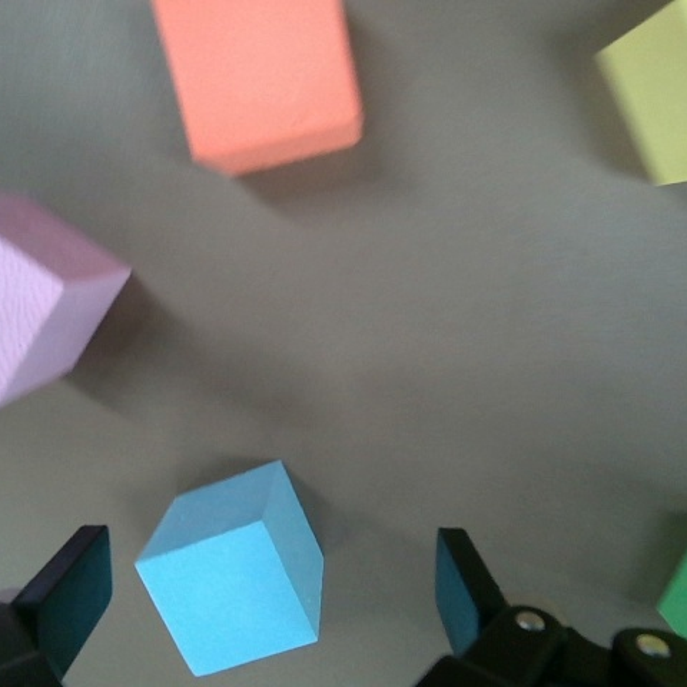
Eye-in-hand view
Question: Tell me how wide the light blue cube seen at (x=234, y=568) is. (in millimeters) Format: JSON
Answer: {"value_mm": 84}

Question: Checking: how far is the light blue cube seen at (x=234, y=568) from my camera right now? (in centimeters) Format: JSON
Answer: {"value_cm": 22.6}

